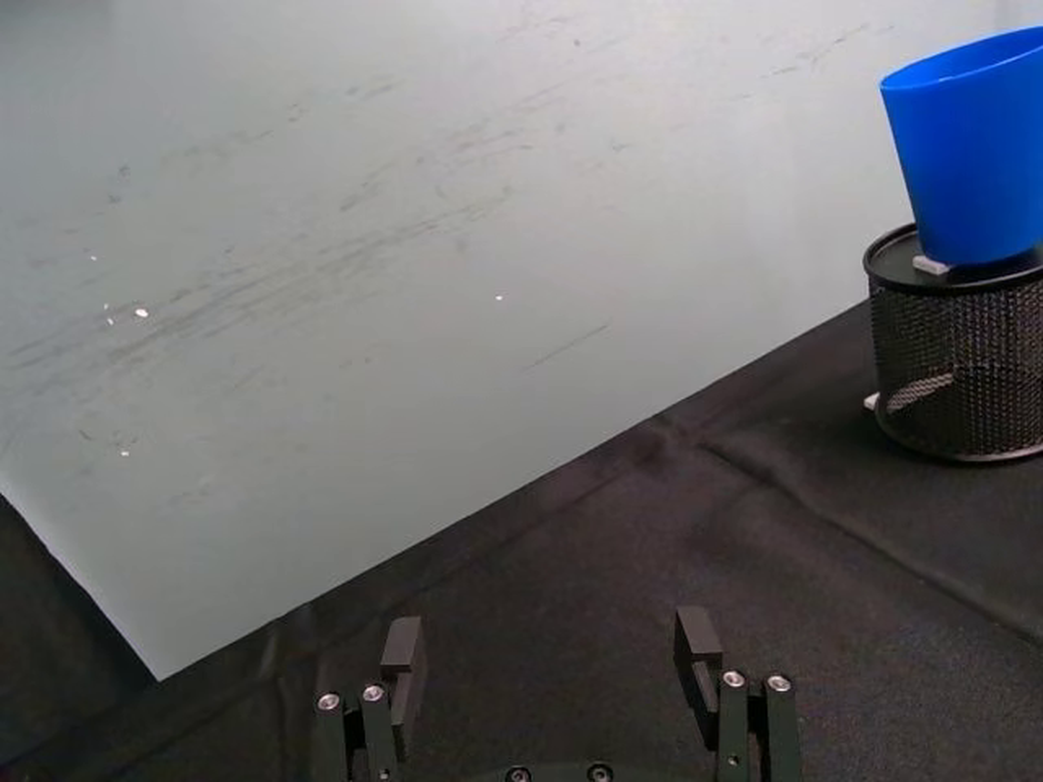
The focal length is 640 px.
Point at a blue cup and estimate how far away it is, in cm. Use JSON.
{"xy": [965, 106], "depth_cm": 24.2}
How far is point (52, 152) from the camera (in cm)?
53.9
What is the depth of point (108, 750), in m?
0.364
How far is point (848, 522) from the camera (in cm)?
30.9
